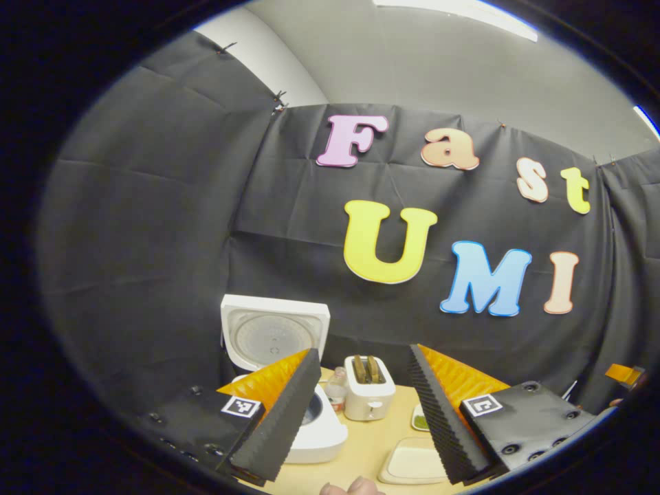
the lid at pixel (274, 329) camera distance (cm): 49
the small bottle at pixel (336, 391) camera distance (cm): 50
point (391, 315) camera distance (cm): 80
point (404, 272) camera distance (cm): 78
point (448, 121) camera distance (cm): 80
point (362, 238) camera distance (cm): 84
